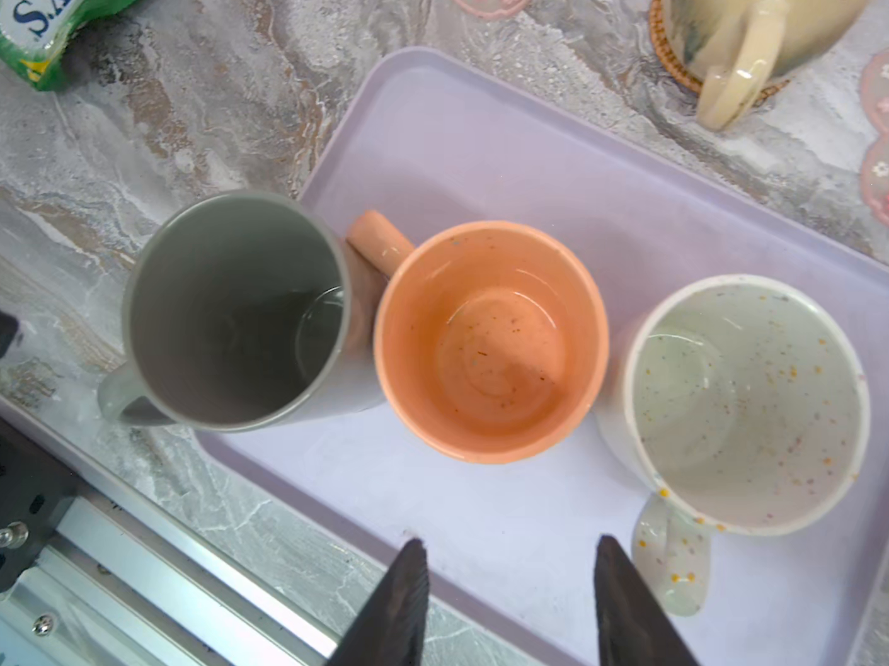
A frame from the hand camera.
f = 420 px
Is the speckled white mug's width under 200 millimetres?
A: No
B: Yes
B
